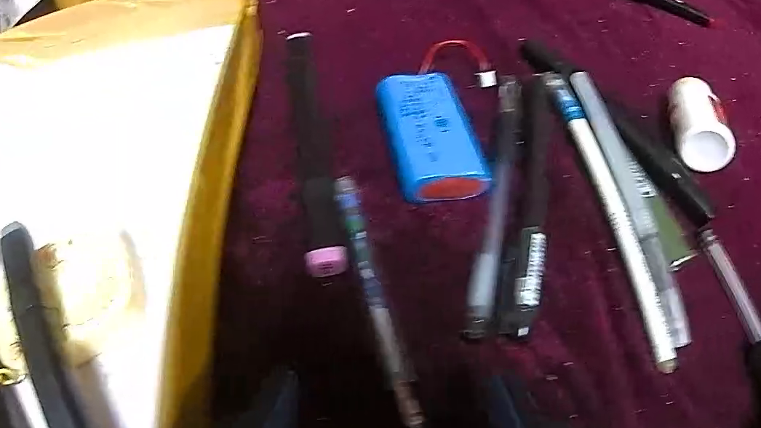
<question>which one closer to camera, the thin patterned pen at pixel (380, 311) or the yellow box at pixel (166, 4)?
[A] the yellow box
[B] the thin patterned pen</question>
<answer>B</answer>
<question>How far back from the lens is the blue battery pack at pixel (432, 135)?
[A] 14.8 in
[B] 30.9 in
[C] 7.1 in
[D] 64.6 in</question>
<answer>C</answer>
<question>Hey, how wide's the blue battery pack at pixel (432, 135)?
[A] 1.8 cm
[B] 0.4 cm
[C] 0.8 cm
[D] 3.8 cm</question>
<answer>D</answer>
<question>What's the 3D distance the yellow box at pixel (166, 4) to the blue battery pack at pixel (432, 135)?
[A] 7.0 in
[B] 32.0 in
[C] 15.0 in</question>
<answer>A</answer>
